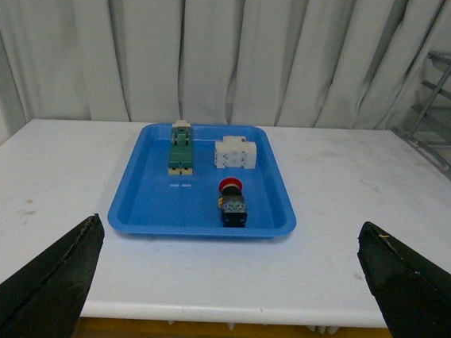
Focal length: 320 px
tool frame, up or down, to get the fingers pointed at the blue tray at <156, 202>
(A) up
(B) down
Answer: B
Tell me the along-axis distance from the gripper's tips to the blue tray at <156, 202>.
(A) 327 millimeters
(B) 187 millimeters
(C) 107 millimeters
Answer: A
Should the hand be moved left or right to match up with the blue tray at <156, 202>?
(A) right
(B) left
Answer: B
